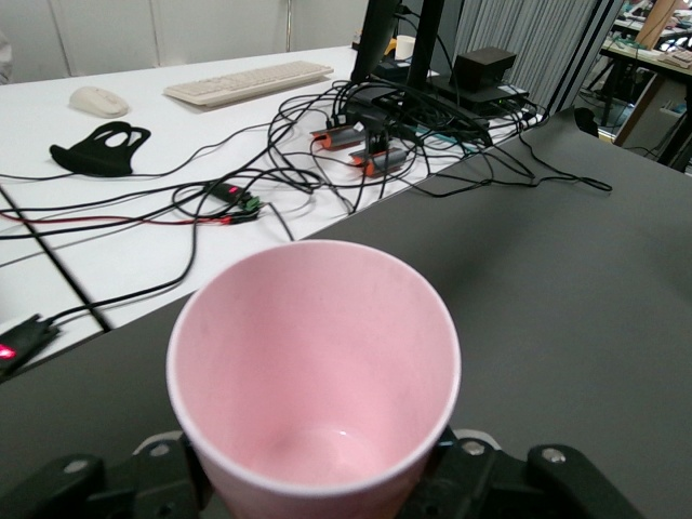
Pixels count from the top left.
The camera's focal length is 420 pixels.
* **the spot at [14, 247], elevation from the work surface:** 0.000 m
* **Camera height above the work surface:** 0.360 m
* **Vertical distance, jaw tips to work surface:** 0.205 m
